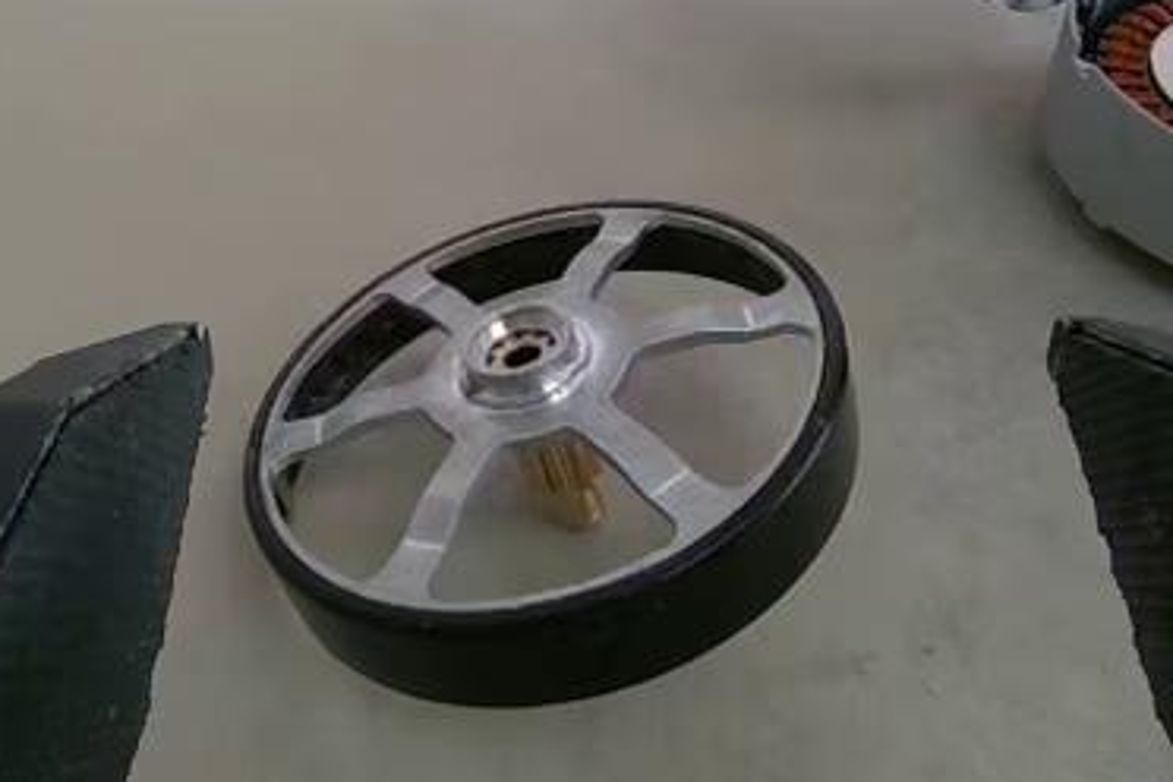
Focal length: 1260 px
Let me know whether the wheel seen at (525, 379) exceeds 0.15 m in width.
no
